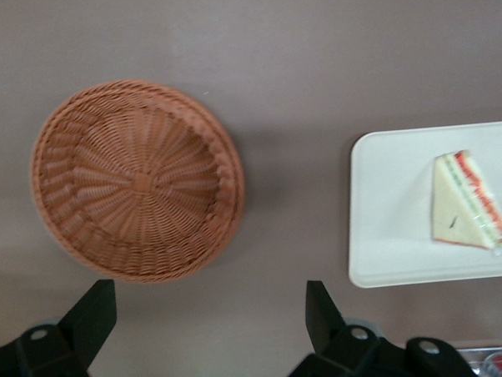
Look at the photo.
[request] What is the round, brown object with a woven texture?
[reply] A wicker basket
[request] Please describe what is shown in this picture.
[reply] Two black gripper fingers are positioned over a plain grey-brown surface that holds several objects, including a round woven item and a pale tray with a wedge-shaped piece of food on it.
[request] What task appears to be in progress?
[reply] Possibly moving food between containers
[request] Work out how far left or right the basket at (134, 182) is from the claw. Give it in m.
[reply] Approximately 0.141 m to the left.
